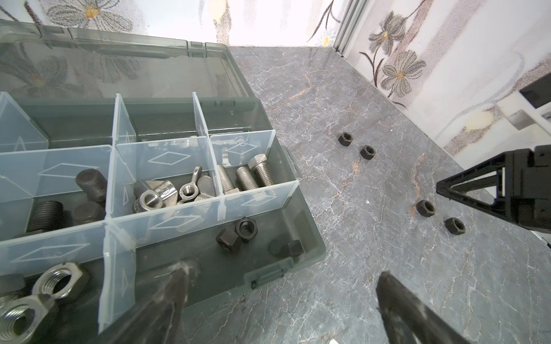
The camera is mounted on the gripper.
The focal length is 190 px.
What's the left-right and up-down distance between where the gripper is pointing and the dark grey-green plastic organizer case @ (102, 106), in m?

0.175 left, 0.055 up

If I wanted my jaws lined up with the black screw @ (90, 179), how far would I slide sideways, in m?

0.147 left

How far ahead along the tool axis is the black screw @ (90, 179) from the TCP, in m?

0.071

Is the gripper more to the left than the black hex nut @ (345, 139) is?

yes

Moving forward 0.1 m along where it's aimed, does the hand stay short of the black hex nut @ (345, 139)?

yes

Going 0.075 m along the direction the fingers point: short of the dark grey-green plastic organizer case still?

yes

